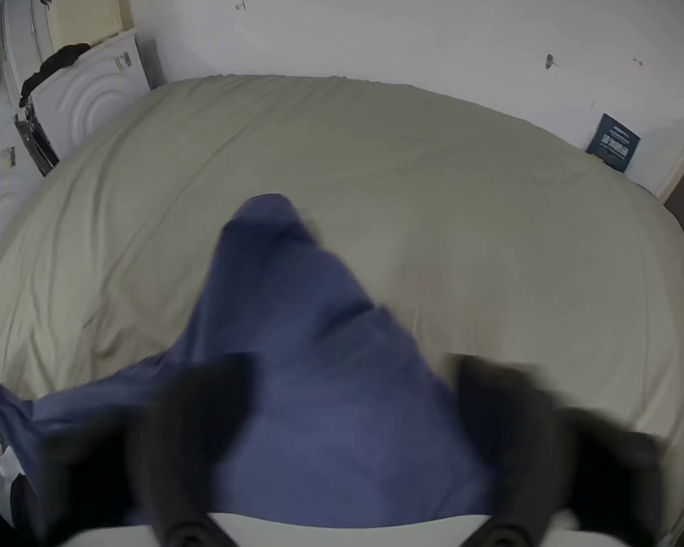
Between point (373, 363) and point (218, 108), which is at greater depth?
point (218, 108)
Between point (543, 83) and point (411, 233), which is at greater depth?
point (543, 83)
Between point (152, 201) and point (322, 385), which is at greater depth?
point (152, 201)
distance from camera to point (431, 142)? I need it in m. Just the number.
0.352
